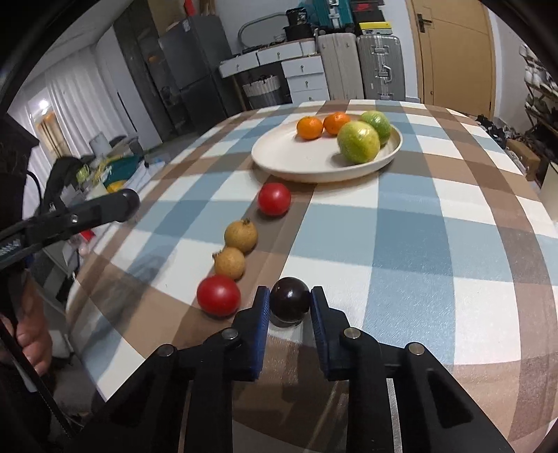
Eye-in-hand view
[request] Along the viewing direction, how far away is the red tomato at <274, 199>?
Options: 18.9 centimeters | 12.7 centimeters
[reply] 18.9 centimeters
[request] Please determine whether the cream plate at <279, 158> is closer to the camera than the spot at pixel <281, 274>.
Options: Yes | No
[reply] No
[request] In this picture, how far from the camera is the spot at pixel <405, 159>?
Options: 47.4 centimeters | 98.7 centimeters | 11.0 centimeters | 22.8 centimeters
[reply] 22.8 centimeters
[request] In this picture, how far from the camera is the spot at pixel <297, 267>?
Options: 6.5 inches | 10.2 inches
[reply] 6.5 inches
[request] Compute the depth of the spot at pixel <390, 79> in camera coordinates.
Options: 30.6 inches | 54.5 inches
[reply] 54.5 inches
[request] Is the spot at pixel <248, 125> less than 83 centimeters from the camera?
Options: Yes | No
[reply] Yes
